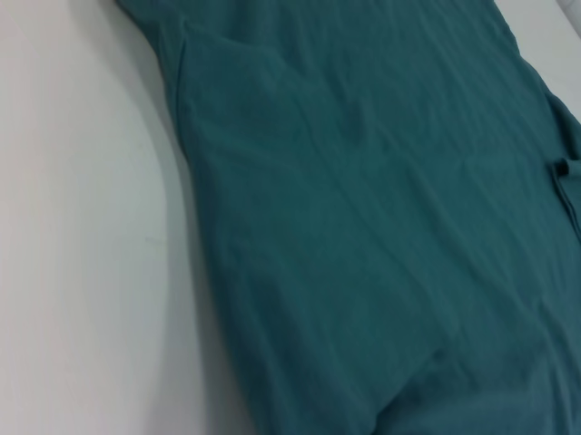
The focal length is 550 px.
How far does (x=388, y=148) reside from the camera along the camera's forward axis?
36.3cm

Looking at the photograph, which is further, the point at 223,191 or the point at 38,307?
the point at 223,191

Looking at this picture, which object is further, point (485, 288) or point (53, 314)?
point (485, 288)

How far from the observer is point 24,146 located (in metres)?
0.21

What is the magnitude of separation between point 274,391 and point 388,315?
0.09 m

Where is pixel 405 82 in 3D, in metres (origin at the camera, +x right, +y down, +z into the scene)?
(0.092, -0.107, 0.424)

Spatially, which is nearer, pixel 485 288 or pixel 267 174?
pixel 267 174

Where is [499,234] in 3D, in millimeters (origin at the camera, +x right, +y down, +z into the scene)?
(150, 9, 389)

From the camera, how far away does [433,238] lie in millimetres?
340

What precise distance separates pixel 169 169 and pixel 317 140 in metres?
0.10

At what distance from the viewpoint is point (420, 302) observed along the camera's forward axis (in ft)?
0.99

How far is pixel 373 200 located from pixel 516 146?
22.0 centimetres

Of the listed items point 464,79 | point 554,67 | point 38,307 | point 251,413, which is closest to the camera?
point 38,307

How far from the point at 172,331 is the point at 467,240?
0.22 m

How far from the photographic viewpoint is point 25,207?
0.20 m

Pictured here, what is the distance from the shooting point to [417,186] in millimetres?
359

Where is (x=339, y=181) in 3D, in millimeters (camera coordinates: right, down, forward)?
(32, -23, 314)

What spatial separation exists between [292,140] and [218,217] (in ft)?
0.27

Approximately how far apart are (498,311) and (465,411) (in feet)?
0.28

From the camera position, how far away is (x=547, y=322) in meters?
0.37

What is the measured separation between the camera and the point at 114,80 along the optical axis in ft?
0.84

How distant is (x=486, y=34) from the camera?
1.898 feet

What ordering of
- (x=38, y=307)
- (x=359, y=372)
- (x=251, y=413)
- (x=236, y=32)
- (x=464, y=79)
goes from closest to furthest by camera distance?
(x=38, y=307) < (x=251, y=413) < (x=359, y=372) < (x=236, y=32) < (x=464, y=79)
